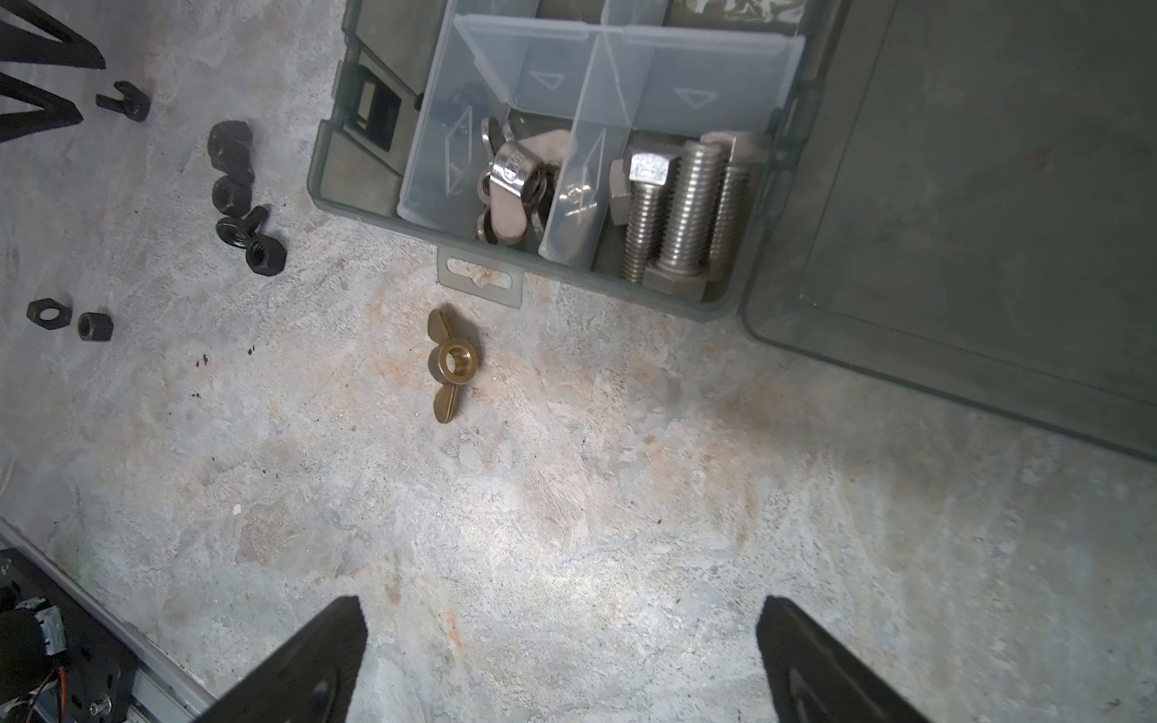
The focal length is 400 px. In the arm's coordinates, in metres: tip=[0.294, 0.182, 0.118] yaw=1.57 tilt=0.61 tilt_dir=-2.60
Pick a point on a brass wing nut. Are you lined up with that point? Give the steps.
Brass wing nut: pixel (449, 363)
Spot straight below the gripper: (630, 507)
Gap right in the picture ≈ -0.098 m
Gap up in the picture ≈ 0.068 m
Picture right, in the arm's axes = (cos(yaw), sin(yaw)) = (cos(1.57), sin(1.57)) = (0.001, 1.000)
Picture up, in the arm's axes = (-sin(yaw), cos(yaw)) = (-1.000, 0.001)
Move = gap right · picture right + gap up · picture up = -0.098 · (0.001, 1.000) + 0.068 · (-1.000, 0.001) = (-0.068, -0.098) m
New position = tip + move = (0.294, 0.182) + (-0.068, -0.098) = (0.226, 0.084) m
Distance to move = √((-0.068)² + (-0.098)²) = 0.119 m
Lined up (within 0.02 m)? 0.119 ≥ 0.02, so no
